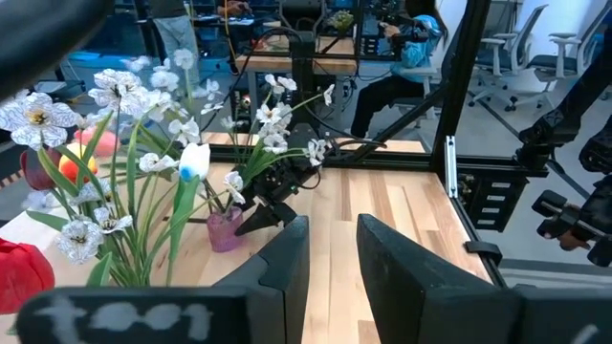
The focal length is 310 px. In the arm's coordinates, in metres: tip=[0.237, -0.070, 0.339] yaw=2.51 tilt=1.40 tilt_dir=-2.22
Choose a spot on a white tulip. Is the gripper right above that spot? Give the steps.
White tulip: pixel (194, 163)
Going straight down, the gripper lands: below the picture
Error right in the picture ≈ -0.134 m
Error up in the picture ≈ 0.228 m
Picture right, in the arm's axes = (cos(yaw), sin(yaw)) = (cos(2.51), sin(2.51)) = (-0.807, 0.590)
Picture up, in the arm's axes = (-sin(yaw), cos(yaw)) = (-0.590, -0.807)
Move = error right × picture right + error up × picture up = -0.134 × (-0.807, 0.590) + 0.228 × (-0.590, -0.807) = (-0.026, -0.263) m
New position = tip + move = (0.237, -0.070) + (-0.026, -0.263) = (0.211, -0.333) m
Distance to move = √((-0.026)² + (-0.263)²) = 0.264 m
Lined up (within 0.02 m)? 0.264 ≥ 0.02, so no
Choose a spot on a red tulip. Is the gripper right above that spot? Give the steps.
Red tulip: pixel (26, 276)
Going straight down, the gripper lands: below the picture
Error right in the picture ≈ -0.161 m
Error up in the picture ≈ 0.034 m
Picture right, in the arm's axes = (cos(yaw), sin(yaw)) = (cos(2.51), sin(2.51)) = (-0.807, 0.590)
Picture up, in the arm's axes = (-sin(yaw), cos(yaw)) = (-0.590, -0.807)
Move = error right × picture right + error up × picture up = -0.161 × (-0.807, 0.590) + 0.034 × (-0.590, -0.807) = (0.110, -0.122) m
New position = tip + move = (0.237, -0.070) + (0.110, -0.122) = (0.347, -0.192) m
Distance to move = √(0.110² + (-0.122)²) = 0.164 m
Lined up (within 0.02 m)? 0.164 ≥ 0.02, so no
